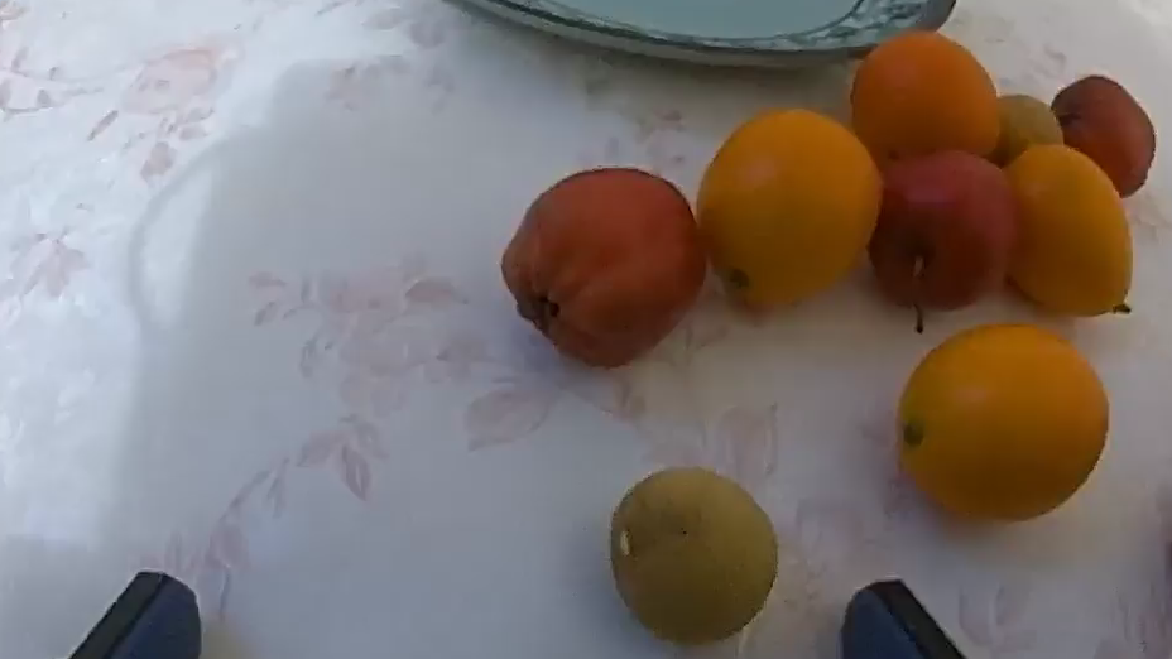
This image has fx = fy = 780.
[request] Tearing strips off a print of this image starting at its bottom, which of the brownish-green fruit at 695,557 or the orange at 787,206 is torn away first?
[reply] The brownish-green fruit.
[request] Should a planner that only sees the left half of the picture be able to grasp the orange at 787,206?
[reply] No.
